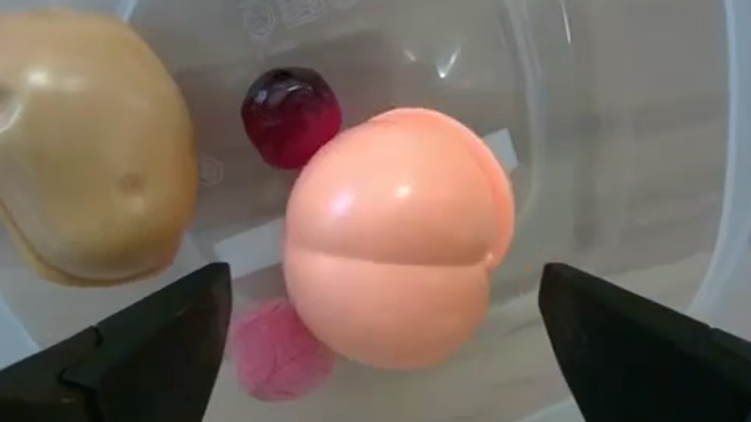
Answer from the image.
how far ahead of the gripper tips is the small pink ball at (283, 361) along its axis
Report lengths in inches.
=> Approximately 0.4 inches.
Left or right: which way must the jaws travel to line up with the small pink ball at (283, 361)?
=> Left.
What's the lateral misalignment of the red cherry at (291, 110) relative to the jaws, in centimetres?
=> Left by 2.4 centimetres.
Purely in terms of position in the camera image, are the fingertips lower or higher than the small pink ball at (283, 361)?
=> Higher.
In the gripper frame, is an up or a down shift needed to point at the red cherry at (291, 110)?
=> Up.
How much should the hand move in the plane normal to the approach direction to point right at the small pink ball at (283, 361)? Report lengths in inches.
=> Left by 1.1 inches / down by 1.0 inches.
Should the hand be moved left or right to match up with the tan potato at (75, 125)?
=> Left.
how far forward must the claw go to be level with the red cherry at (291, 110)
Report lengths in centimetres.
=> Approximately 1.8 centimetres.
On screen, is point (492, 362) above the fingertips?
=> No.
